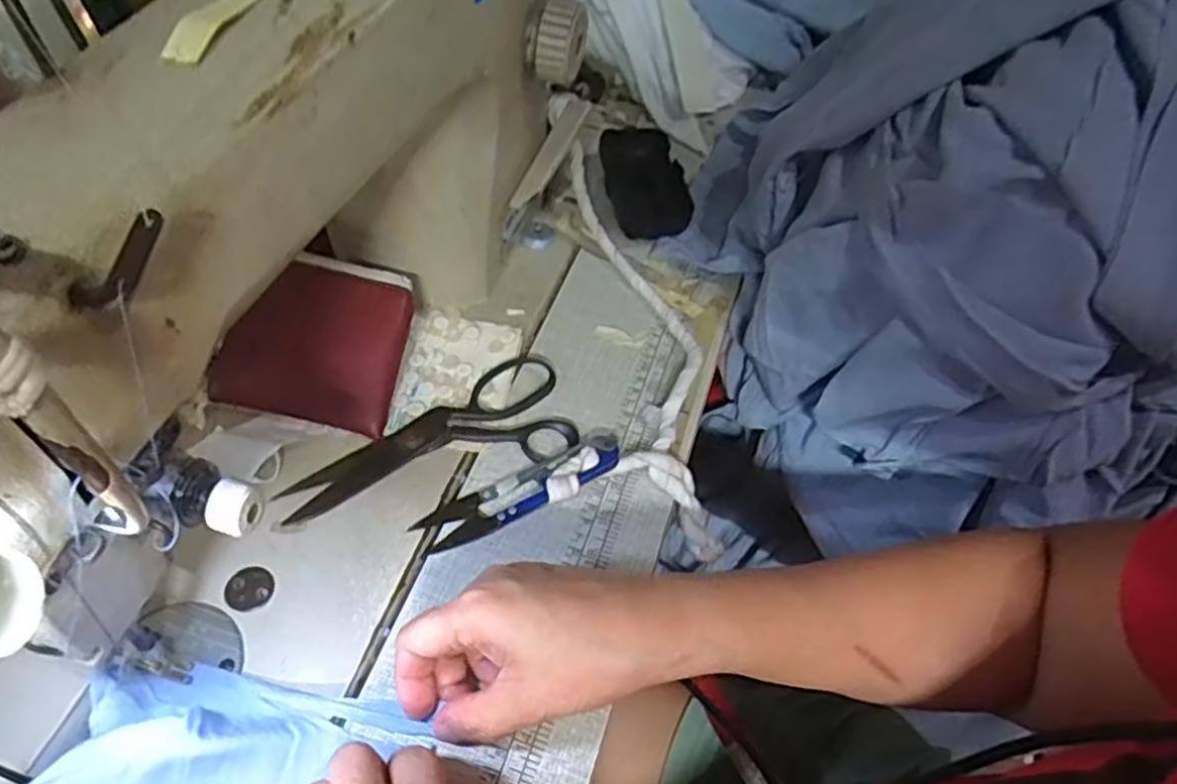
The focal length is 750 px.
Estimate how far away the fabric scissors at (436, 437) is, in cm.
42.6
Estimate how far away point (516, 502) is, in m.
0.400
